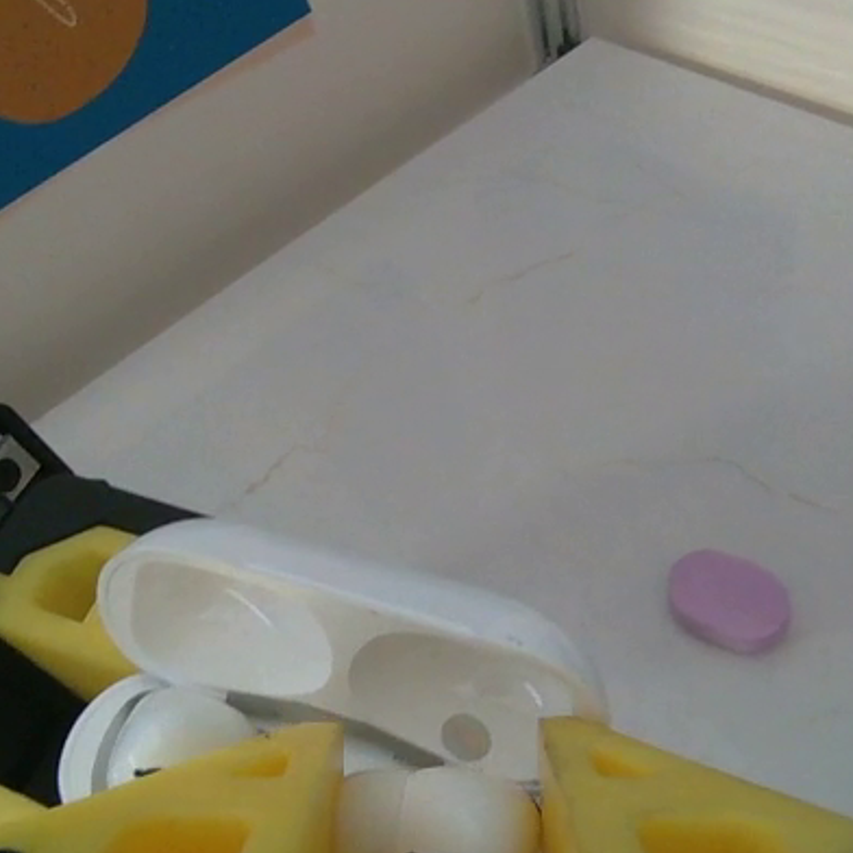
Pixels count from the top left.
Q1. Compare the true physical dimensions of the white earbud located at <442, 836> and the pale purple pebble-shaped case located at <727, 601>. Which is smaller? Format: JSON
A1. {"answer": "white earbud"}

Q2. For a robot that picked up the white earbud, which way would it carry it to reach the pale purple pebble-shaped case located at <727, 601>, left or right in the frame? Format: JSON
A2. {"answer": "right"}

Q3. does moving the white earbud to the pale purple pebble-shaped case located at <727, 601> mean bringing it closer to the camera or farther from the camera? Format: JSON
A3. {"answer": "farther"}

